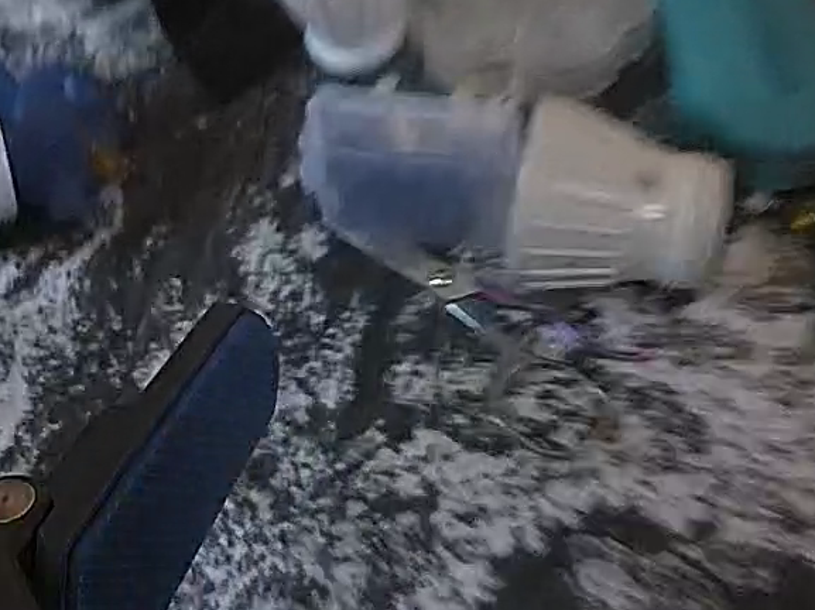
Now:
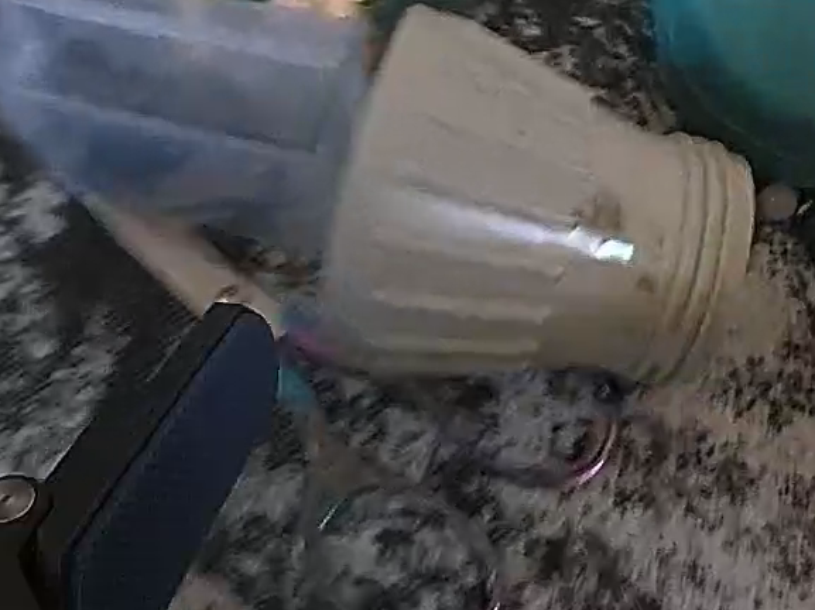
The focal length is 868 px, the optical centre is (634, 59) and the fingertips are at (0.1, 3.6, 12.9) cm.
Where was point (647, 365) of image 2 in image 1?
[683, 271]
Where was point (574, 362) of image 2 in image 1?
[643, 272]
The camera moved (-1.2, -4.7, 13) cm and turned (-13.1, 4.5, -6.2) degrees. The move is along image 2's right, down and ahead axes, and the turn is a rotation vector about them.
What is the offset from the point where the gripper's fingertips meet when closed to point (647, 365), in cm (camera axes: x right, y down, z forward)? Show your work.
Match in image 1: (683, 271)
Lens distortion: small
With the camera's turn undone = (683, 271) rotated by (13.1, -4.5, 6.2) degrees = (602, 69)
Shift in y = 69 - 365 = -296 px
Pixels from centre = 69 - 59 = 10 px
Depth = (focal length * move down - pixels from centre * move ahead) / shift = (868 * (-4.7) - 10 * 13) / (-296) = (-4079.6 - 130) / (-296) = -4209.6 / (-296) = 14.2 cm
Right of the camera: about 0.2 cm
Down from the camera: about 5.2 cm
Offset = (right, down, depth) - fingertips = (0.2, 5.2, 14.2) - (0.1, 3.6, 12.9) = (0.1, 1.6, 1.3) cm
Between the fingers? no
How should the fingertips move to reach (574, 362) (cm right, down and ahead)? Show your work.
Match in image 1: (643, 272)
Lens distortion: small
With the camera's turn undone = (643, 272) rotated by (13.1, -4.5, 6.2) degrees = (563, 66)
Shift in y = 66 - 362 = -296 px
Pixels from centre = 66 - 59 = 7 px
Depth = (focal length * move down - pixels from centre * move ahead) / shift = (868 * (-4.7) - 7 * 13) / (-296) = (-4079.6 - 91) / (-296) = -4170.6 / (-296) = 14.1 cm
Right of the camera: about -1.0 cm
Down from the camera: about 5.2 cm
Offset = (right, down, depth) - fingertips = (-1.0, 5.2, 14.1) - (0.1, 3.6, 12.9) = (-1.1, 1.6, 1.2) cm
Between the fingers? maybe
